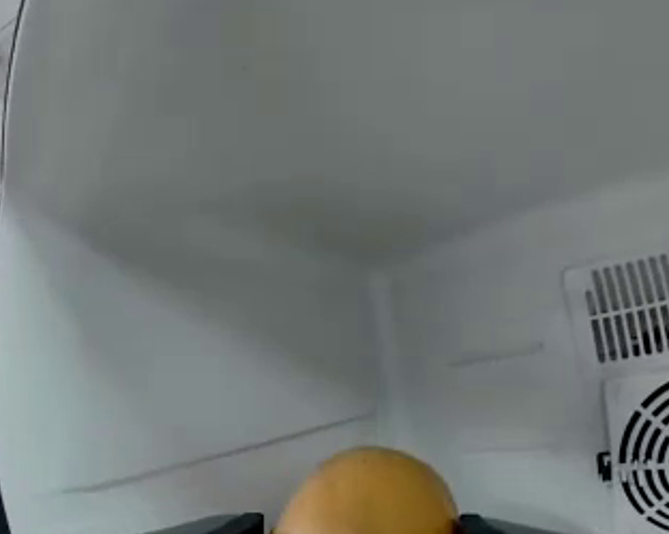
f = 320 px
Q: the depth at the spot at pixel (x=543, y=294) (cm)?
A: 15.1
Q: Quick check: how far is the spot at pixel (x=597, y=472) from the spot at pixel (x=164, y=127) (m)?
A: 0.225
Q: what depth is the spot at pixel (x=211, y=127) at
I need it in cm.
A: 9.3
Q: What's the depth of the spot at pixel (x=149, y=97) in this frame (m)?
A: 0.079
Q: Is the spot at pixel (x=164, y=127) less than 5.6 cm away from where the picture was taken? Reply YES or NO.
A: NO
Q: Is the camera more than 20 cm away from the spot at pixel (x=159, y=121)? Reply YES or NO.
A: NO
